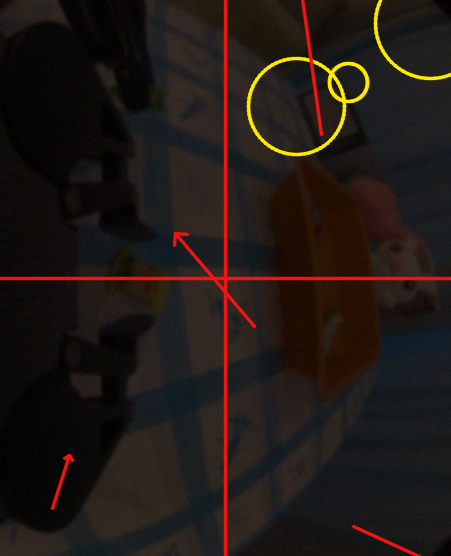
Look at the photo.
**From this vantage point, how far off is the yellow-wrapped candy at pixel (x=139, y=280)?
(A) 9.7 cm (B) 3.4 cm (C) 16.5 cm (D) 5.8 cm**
C

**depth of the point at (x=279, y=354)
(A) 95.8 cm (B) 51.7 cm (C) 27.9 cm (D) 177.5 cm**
C

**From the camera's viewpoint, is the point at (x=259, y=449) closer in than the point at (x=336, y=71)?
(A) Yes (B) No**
A

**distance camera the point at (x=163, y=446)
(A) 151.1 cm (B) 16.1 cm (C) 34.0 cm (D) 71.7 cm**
B

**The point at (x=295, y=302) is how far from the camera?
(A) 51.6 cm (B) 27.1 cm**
B

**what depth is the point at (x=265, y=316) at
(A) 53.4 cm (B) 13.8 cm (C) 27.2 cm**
C

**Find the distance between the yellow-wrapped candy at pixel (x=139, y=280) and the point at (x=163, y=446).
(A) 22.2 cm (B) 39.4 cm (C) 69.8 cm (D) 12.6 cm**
D

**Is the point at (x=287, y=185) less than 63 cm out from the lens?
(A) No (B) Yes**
B

